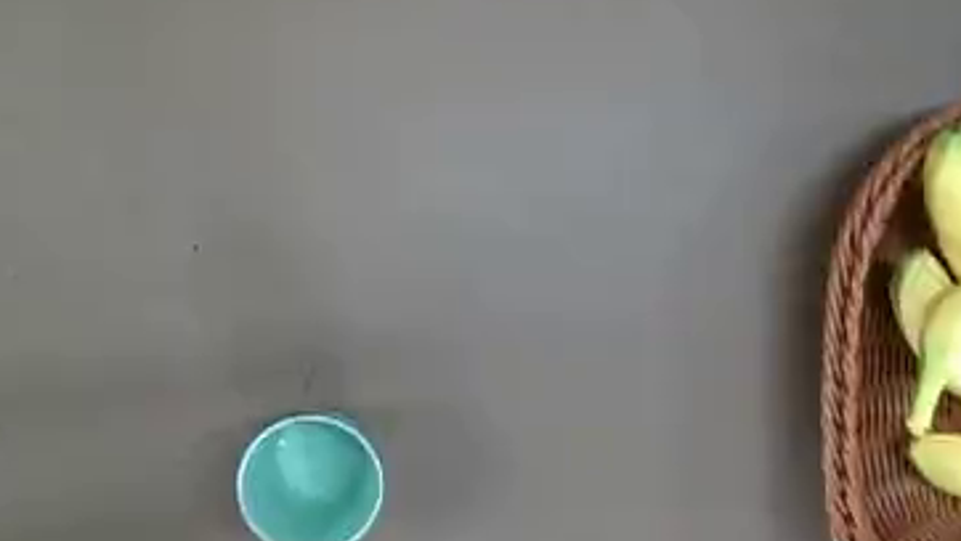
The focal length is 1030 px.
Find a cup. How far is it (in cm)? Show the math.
Position in the image: (306, 483)
Opposite edges: (234, 486), (383, 486)
Apparent size = 383 - 234 = 149 px
Physical size ≈ 8.2 cm
Depth = focal length × physical size / apparent size = 1030 × 8.2 / 149 = 56.7 cm
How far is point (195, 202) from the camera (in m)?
0.61
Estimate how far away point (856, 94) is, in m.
0.64
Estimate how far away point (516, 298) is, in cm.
63.2
